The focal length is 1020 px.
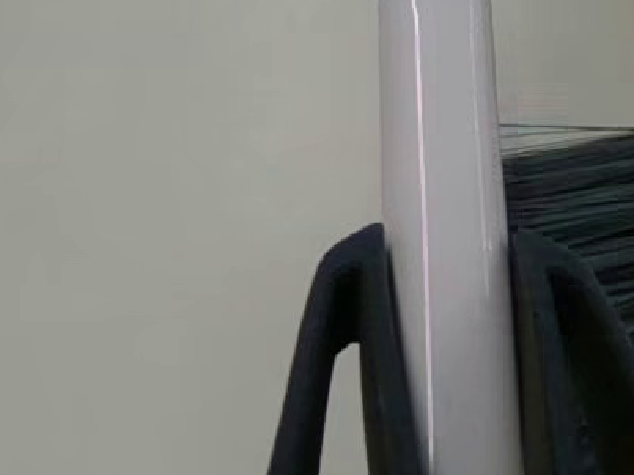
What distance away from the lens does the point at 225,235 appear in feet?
0.818

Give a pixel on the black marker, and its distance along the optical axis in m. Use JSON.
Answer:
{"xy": [438, 172], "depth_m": 0.126}

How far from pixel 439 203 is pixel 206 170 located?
0.471 ft

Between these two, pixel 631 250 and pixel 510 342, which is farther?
pixel 631 250

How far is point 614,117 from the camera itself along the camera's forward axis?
24.4 cm

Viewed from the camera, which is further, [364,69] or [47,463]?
[364,69]

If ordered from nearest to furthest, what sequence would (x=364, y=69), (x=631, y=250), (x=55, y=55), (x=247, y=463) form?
(x=631, y=250)
(x=247, y=463)
(x=364, y=69)
(x=55, y=55)

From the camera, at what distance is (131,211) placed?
0.259 meters

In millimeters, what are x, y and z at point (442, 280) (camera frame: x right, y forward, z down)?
(15, 118, 5)

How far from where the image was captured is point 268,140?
0.262 m

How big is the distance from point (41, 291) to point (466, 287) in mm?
158

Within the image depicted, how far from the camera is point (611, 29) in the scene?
258 millimetres

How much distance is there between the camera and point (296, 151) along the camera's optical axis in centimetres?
25.8

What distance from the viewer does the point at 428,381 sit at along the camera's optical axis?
0.366 feet

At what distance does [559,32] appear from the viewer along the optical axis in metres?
0.261

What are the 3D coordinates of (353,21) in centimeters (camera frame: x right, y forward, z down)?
(1.0, 27.6, -5.7)

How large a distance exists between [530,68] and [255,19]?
0.077m
